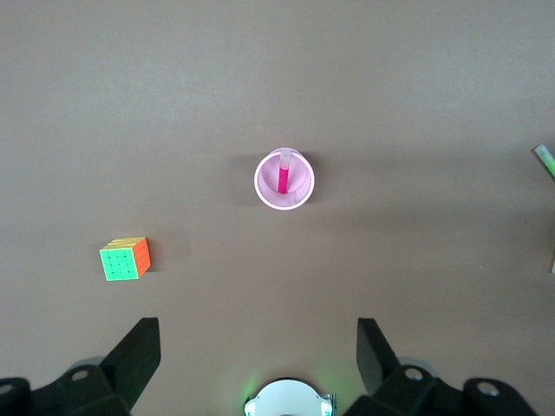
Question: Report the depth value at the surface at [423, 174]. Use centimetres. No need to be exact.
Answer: 60 cm

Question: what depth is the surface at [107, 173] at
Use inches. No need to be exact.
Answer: 24 in

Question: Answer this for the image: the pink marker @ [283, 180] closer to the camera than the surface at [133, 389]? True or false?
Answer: False

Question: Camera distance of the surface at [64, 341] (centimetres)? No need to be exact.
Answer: 71 cm

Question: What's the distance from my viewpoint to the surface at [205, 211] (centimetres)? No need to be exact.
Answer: 62 cm

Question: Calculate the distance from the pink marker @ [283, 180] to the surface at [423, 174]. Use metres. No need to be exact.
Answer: 0.25 m

